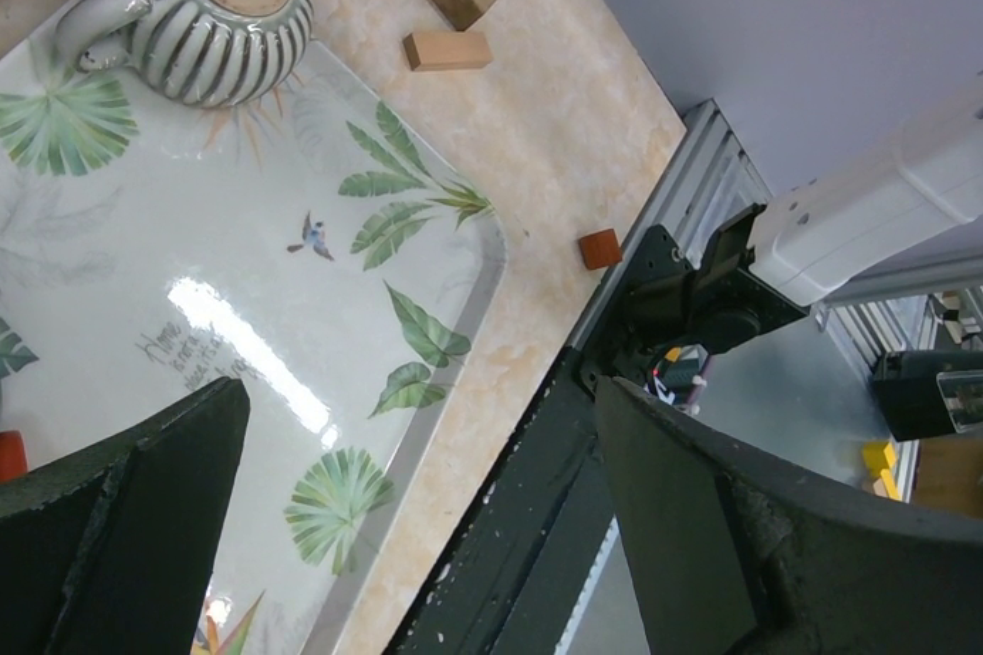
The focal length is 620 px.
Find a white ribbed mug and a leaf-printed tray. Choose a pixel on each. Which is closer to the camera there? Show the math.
White ribbed mug: pixel (210, 30), depth ≈ 29.4 cm
Leaf-printed tray: pixel (159, 246), depth ≈ 33.1 cm
Compare the depths: 29.4 < 33.1
Answer: white ribbed mug
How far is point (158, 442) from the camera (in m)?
0.10
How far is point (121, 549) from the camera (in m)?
0.09
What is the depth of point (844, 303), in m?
0.77
